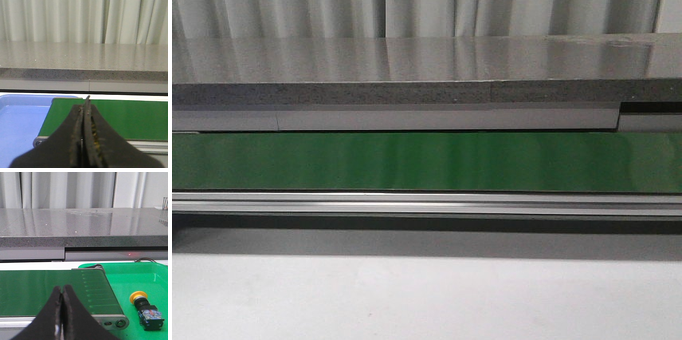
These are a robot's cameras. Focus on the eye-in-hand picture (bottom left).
how should the end effector move to reach the button near 146,306, relative to itself
Measure in centimetres. right by 16.3, down by 15.3 and forward by 18.9
Is the gripper more to the left than the green belt near 21,290 is? No.
Forward distance along the gripper's axis, fingertips to the green belt near 21,290, in centimetres? Number only. 19.2
